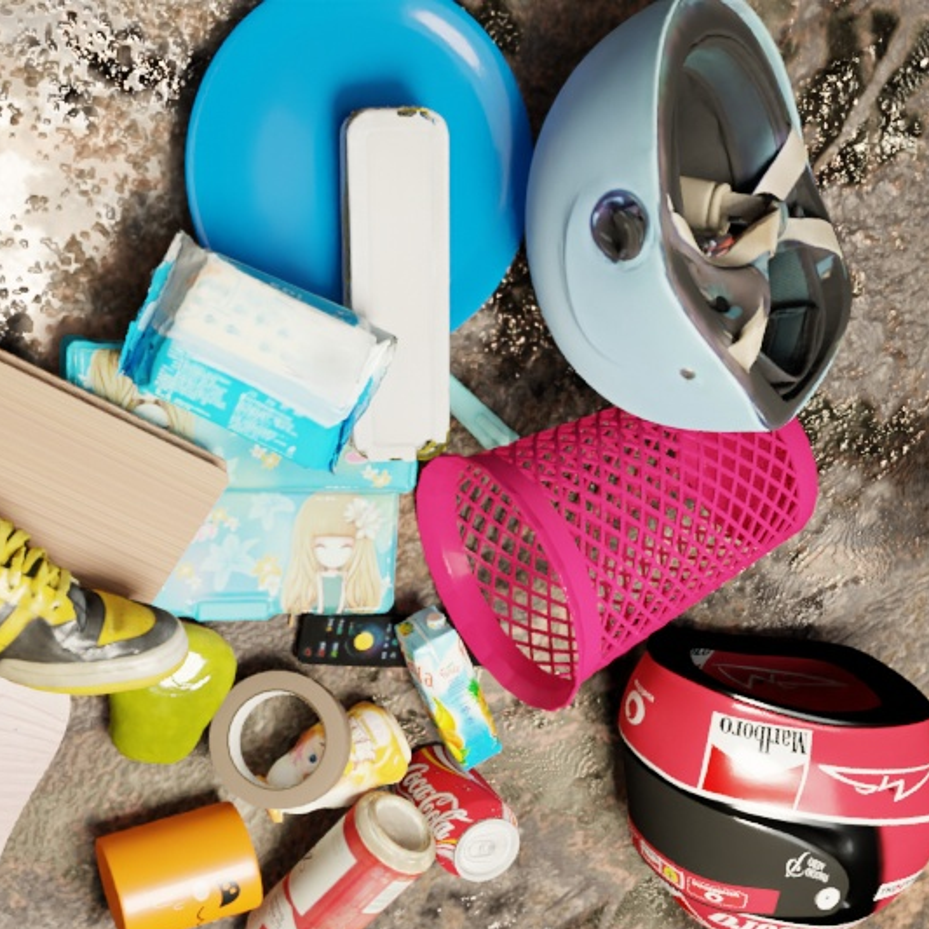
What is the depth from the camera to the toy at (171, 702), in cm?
105.7
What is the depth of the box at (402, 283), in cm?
96.6
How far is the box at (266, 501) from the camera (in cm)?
101.0
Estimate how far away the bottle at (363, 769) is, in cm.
113.1
